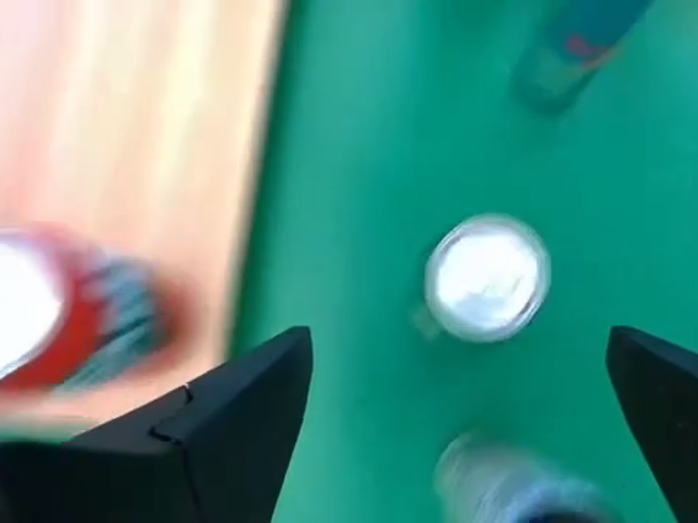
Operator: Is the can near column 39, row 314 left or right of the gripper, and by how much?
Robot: My estimate is 5.4 in left.
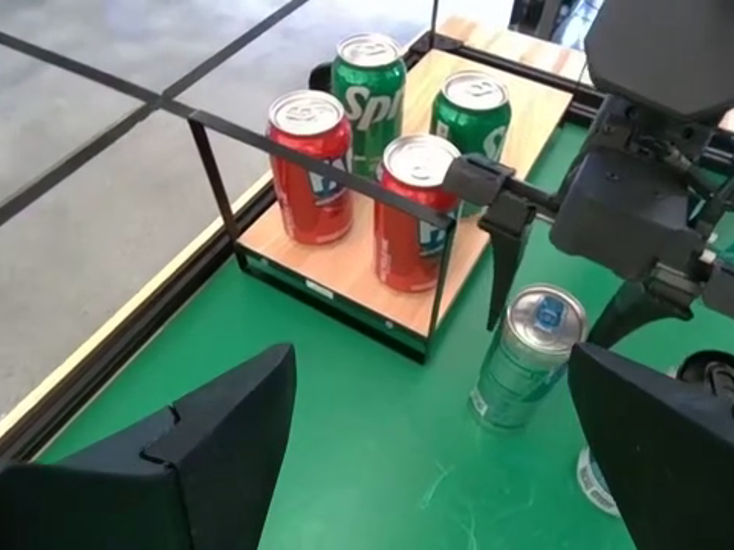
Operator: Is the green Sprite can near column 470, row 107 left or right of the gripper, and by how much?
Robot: My estimate is 2.1 in right.
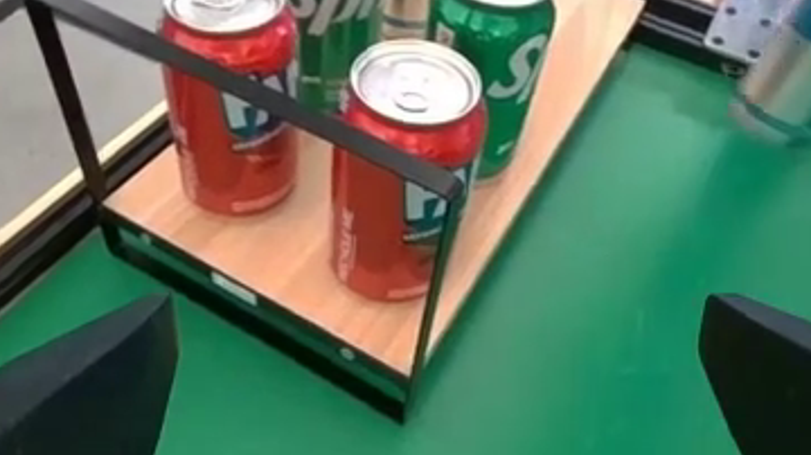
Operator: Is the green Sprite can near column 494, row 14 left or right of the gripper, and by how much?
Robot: My estimate is 1.9 in right.
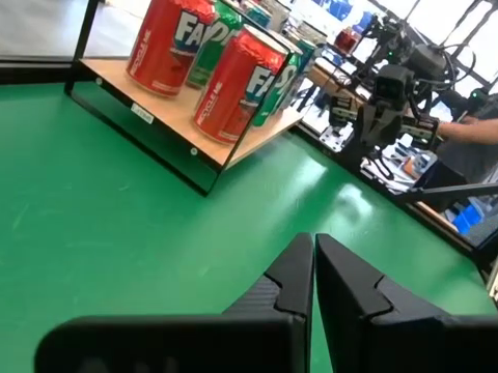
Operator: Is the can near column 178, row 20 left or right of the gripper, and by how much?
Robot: My estimate is 4.8 in left.
